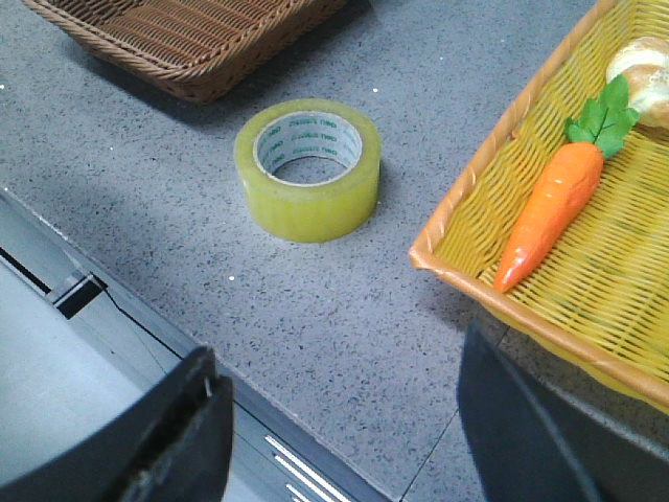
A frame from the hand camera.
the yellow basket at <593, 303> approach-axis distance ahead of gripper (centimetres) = 21.3
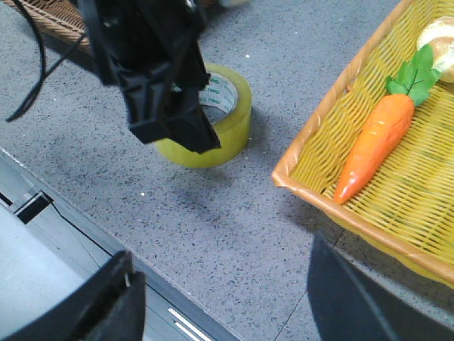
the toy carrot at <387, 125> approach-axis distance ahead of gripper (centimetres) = 25.7
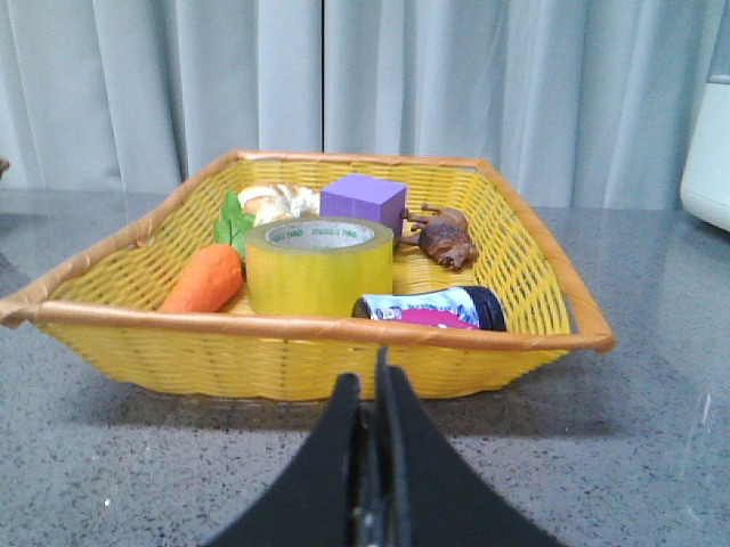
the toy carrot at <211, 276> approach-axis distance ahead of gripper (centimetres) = 26.1
